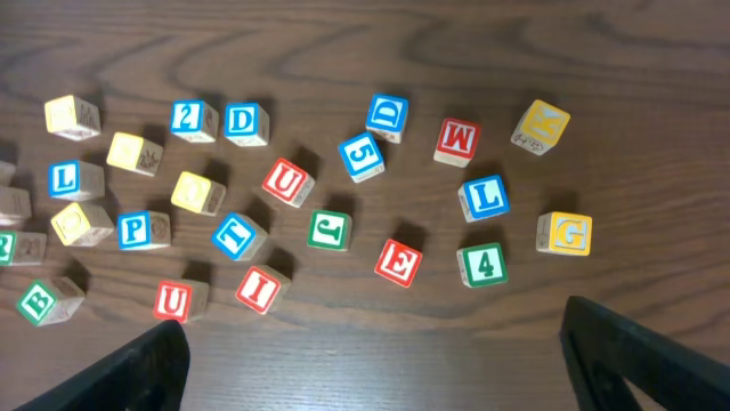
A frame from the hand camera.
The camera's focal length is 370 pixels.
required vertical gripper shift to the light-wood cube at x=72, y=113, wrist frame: 0.005 meters up
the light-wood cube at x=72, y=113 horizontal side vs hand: Left
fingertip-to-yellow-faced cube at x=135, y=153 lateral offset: 0.206 meters left
